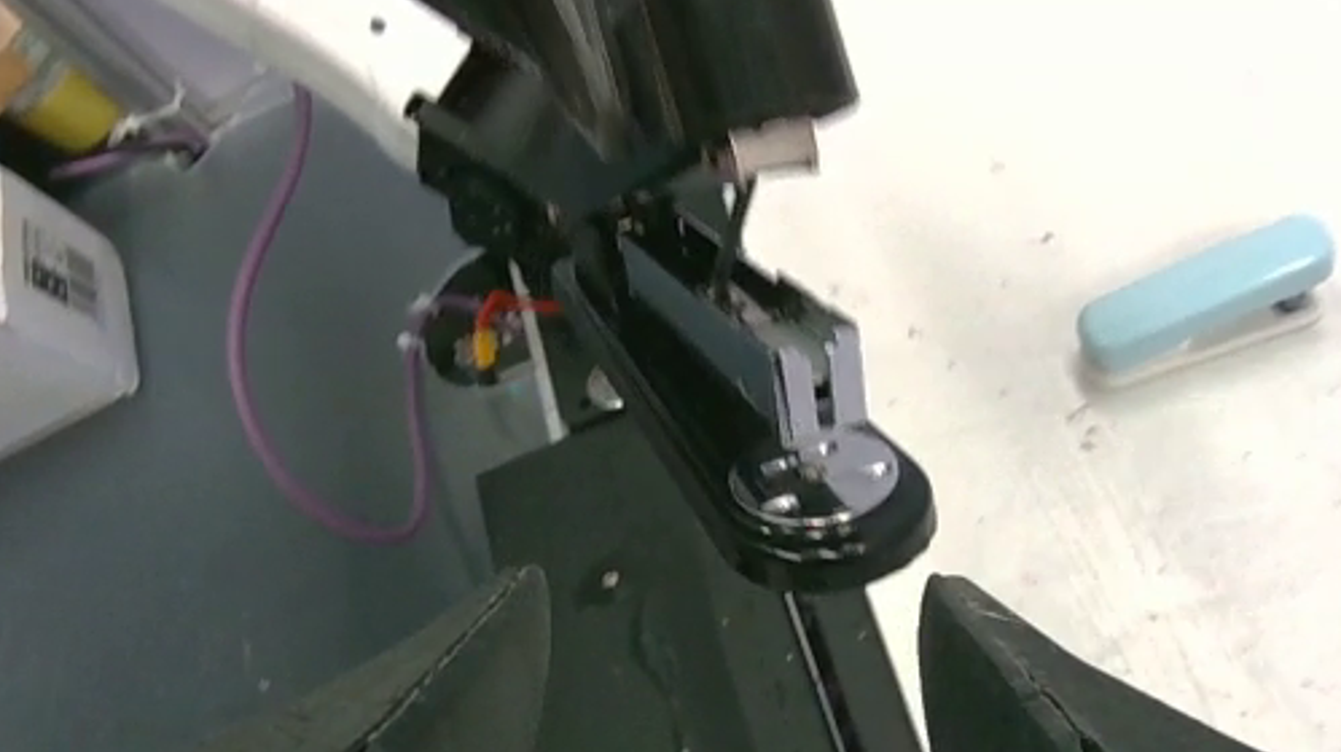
The length of the light-blue stapler @ (1237, 294) is what? I need it in inches. -> 4.1in
